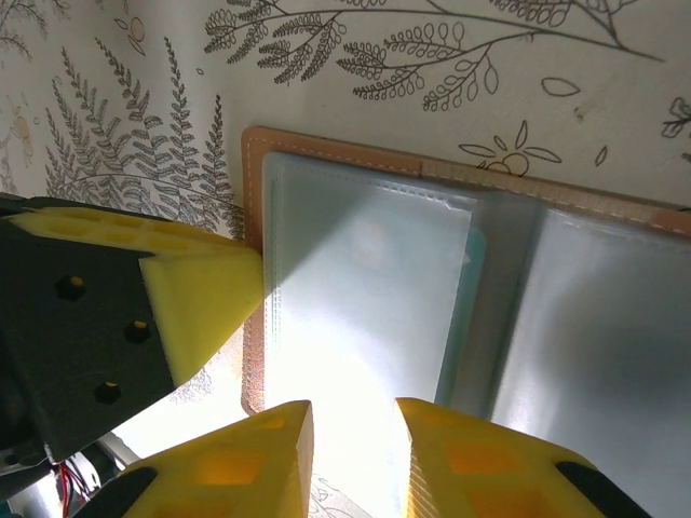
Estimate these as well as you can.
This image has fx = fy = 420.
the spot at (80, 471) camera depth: 326 millimeters
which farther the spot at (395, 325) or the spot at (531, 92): the spot at (395, 325)
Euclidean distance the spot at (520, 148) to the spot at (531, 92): 10 millimeters
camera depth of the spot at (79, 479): 338 millimeters
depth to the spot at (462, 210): 87 millimeters
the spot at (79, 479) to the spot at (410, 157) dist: 392 millimeters
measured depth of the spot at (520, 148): 82 millimeters
